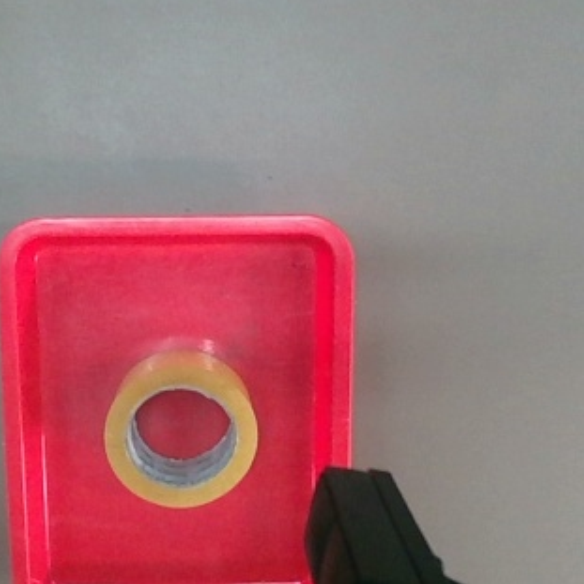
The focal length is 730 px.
The tape located at (x=166, y=481): how wide, in centimetres? No need to be exact. Use a full sentence.
The real-world width of the tape located at (x=166, y=481) is close to 11 centimetres.
the depth at the tape located at (x=166, y=481), in centimetres? No need to be exact. Use a full sentence.
From the look of it, the tape located at (x=166, y=481) is 54 centimetres from the camera.
please estimate depth for the red tray located at (x=98, y=293)
Answer in centimetres. No need to be exact. Use a full sentence.
From the lens, the red tray located at (x=98, y=293) is about 57 centimetres away.
